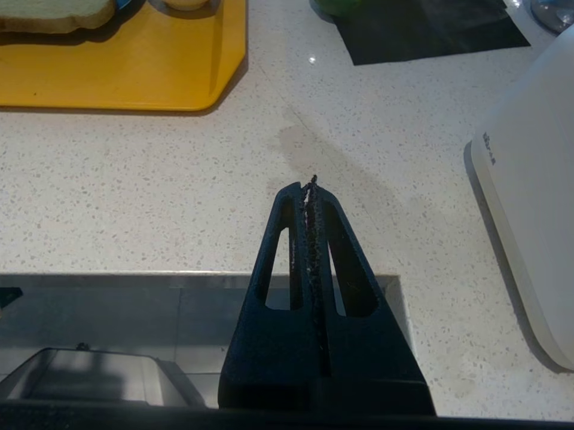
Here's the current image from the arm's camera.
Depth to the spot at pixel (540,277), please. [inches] 11.9 inches.
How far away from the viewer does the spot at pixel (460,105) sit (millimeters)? 454 millimeters.
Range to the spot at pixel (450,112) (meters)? 0.447 meters.
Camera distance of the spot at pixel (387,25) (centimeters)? 50.8 centimeters.
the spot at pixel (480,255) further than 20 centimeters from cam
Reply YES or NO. YES.
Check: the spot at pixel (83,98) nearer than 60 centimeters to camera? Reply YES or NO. YES.
